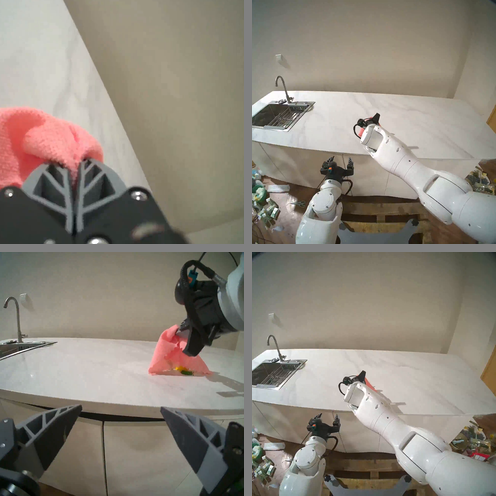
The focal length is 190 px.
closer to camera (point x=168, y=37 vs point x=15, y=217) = point x=15, y=217
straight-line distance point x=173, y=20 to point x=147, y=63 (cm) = 21
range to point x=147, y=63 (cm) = 85
